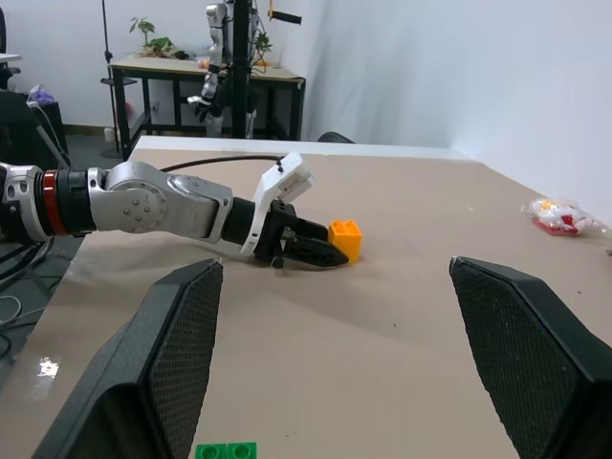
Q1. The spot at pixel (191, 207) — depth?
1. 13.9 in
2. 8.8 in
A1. 1

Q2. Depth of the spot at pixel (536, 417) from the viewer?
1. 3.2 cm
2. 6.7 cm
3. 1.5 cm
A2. 2

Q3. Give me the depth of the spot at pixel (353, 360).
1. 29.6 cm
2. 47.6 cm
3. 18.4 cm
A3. 1

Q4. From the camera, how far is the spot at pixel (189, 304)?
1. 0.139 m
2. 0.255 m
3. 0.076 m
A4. 3

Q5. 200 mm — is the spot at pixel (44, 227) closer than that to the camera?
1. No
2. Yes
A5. 1

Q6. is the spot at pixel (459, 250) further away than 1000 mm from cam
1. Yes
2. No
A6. 2

